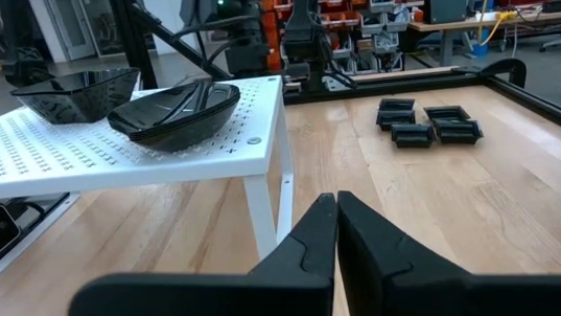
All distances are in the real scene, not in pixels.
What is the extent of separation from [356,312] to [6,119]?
0.443 meters

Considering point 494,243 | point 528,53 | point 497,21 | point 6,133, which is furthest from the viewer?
point 528,53

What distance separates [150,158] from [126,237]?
0.659 feet

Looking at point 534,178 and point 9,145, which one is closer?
point 9,145

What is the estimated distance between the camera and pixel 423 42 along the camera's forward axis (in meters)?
2.801

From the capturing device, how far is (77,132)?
30.8 centimetres

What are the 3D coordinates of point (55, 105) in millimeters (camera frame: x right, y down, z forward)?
(-209, -49, 324)

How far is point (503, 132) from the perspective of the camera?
19.28 inches

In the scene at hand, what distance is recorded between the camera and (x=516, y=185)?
0.370 metres

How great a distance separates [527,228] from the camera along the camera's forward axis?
30.8cm

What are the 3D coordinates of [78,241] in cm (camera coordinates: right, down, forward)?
(-23.0, 9.5, 40.1)

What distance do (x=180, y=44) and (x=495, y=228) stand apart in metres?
0.652

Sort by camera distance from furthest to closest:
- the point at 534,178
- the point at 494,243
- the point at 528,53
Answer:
the point at 528,53, the point at 534,178, the point at 494,243

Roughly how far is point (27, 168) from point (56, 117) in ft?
0.353

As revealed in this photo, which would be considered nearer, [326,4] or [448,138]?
[448,138]

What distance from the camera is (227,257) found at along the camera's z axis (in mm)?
337

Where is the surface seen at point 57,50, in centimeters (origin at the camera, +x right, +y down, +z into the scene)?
(-268.4, -129.7, 417.2)

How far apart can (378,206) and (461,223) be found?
8.5 cm

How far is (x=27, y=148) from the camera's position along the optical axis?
0.287 meters

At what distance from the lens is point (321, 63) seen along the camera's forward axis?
28.15 inches

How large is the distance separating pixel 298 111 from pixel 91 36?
4.413 metres

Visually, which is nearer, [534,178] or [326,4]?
[534,178]

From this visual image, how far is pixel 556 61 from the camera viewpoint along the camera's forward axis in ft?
11.060
